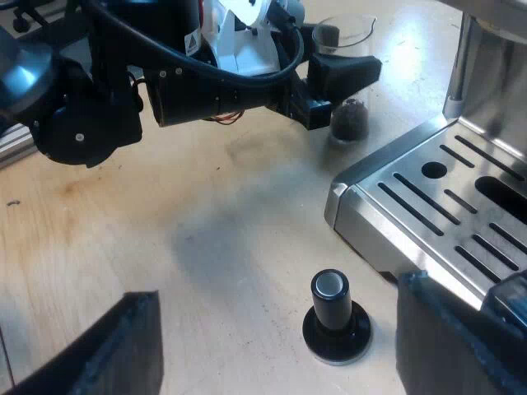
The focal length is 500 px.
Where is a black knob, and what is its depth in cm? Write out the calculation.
Pixel: (338, 327)
Edge pixels: (303, 334), (357, 304)
Apparent size = √((357 − 303)² + (334 − 304)²) = 62 px
True size ≈ 4.6 cm
Depth = focal length × true size / apparent size = 500 × 4.6 / 62 = 37.1 cm
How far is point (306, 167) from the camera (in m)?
0.503
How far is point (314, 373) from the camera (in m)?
0.362
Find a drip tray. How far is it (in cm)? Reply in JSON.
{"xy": [440, 207], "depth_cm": 37.1}
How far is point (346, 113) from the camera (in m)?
0.487
